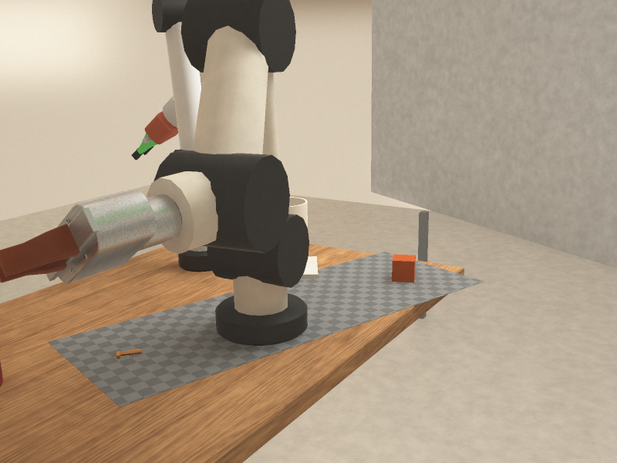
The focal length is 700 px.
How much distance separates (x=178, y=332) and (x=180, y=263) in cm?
30.6

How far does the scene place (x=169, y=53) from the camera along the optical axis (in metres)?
1.261

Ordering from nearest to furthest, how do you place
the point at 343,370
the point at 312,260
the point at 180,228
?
the point at 180,228 → the point at 343,370 → the point at 312,260

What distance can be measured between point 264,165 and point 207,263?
1.992ft

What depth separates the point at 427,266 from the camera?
1.302 metres

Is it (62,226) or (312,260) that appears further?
(312,260)

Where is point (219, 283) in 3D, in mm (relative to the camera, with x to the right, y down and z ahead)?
(-156, 91, 1231)

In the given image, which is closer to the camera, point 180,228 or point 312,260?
point 180,228

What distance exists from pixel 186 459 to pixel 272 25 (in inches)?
20.22

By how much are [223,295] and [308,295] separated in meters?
0.144

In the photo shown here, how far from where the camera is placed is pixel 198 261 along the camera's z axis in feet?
4.224

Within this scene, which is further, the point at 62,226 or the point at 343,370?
the point at 343,370

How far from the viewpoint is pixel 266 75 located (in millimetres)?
848

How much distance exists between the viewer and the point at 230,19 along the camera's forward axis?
84.7 centimetres

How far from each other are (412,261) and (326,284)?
0.501ft

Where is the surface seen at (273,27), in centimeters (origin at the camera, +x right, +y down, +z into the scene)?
(-4.3, -25.1, 86.4)

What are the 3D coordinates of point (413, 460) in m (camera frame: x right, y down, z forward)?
(0.350, 0.765, 2.345)

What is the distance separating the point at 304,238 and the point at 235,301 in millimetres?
133

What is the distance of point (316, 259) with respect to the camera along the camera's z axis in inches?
52.28

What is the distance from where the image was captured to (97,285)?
1234 mm

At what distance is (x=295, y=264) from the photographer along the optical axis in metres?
0.985

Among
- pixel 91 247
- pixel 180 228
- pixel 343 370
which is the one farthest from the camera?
pixel 343 370

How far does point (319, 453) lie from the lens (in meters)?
2.395
